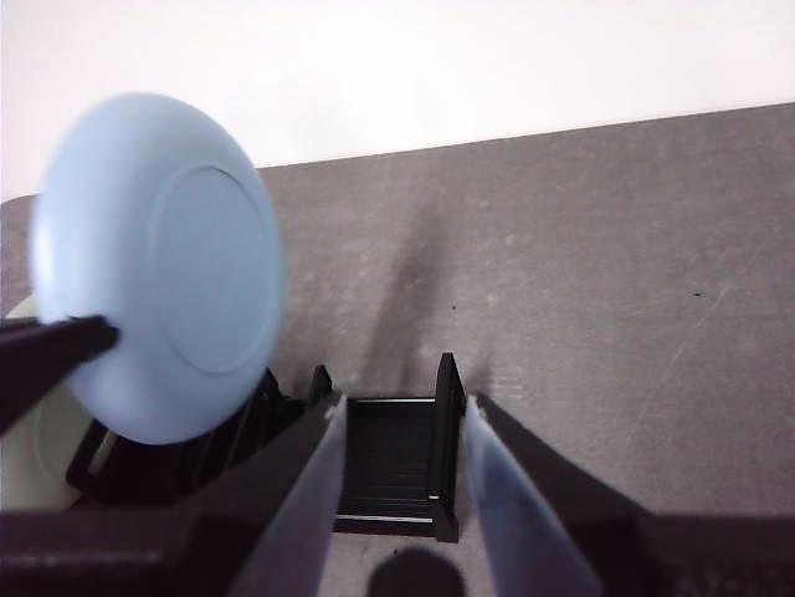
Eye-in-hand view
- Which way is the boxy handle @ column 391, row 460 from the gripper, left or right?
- Left.
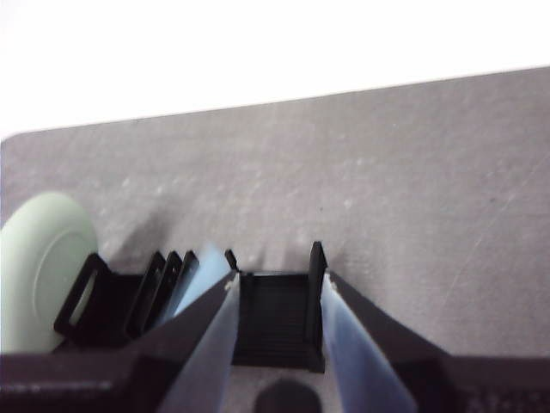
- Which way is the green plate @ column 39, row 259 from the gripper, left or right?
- Left.
